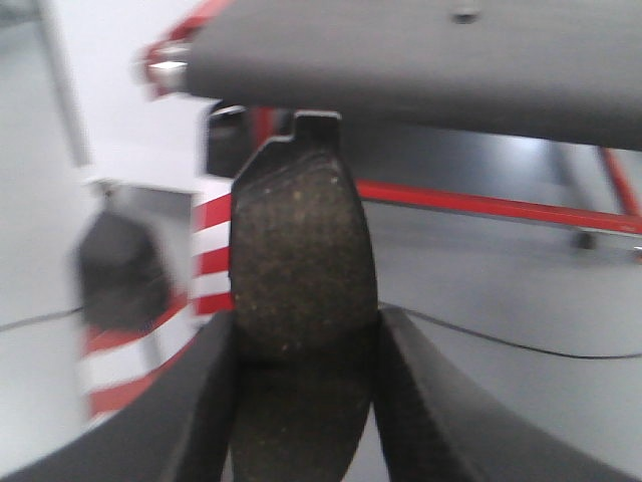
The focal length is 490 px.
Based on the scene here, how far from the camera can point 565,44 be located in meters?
0.877

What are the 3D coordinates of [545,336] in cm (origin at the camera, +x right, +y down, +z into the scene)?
(67.0, 32.6, 141.3)

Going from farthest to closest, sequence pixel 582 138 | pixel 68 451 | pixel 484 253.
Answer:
pixel 484 253
pixel 582 138
pixel 68 451

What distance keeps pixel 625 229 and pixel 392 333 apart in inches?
68.44

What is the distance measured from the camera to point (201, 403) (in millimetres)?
85

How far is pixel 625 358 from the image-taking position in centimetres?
135.0

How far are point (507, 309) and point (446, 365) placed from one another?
1516mm

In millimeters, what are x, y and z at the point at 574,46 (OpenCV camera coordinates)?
(463, -303, 870)

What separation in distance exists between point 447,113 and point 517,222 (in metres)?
1.158

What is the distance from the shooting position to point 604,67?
81.1 cm

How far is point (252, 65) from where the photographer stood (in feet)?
2.769

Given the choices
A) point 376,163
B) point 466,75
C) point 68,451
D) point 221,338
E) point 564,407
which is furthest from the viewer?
point 376,163

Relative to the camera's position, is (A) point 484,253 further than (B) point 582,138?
Yes

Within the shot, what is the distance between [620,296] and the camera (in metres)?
1.514

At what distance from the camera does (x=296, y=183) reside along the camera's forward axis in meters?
0.117

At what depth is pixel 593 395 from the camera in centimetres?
127.3

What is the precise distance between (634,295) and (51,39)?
74.12 inches

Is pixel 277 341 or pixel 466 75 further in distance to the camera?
pixel 466 75

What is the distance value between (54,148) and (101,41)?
0.828 metres

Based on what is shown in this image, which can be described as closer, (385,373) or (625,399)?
(385,373)

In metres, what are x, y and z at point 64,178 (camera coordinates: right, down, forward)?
(-0.946, -0.168, 1.961)

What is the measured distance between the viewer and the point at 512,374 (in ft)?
4.342

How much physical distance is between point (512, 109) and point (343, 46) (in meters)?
0.304
